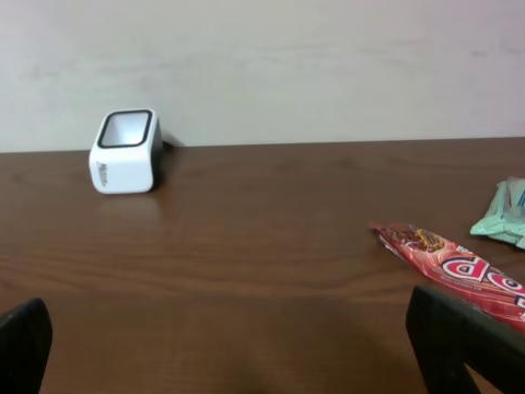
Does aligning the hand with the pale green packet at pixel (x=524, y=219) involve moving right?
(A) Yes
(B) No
A
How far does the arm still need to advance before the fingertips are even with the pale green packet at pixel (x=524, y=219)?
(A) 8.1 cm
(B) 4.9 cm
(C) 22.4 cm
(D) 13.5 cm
C
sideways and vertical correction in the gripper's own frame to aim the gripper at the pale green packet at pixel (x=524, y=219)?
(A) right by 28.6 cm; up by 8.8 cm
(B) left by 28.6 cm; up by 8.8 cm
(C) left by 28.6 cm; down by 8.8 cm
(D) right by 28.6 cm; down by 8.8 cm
D
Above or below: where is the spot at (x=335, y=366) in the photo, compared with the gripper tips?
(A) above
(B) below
B
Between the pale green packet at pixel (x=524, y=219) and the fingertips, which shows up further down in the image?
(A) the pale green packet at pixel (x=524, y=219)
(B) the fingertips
B
